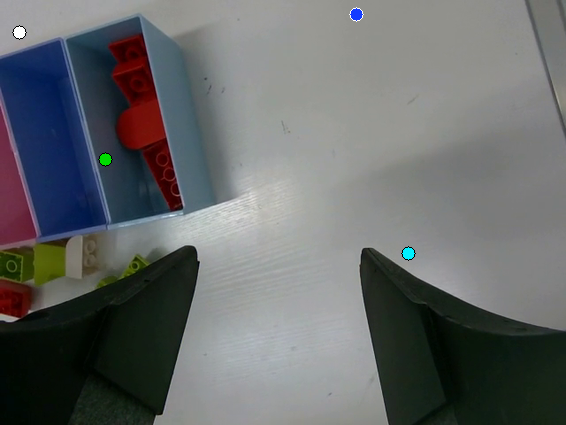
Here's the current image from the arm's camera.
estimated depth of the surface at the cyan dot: 0.336 meters
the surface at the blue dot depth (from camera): 0.319 meters
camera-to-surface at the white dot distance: 0.371 meters
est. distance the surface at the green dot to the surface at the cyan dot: 0.296 meters
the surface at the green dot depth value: 0.310 meters
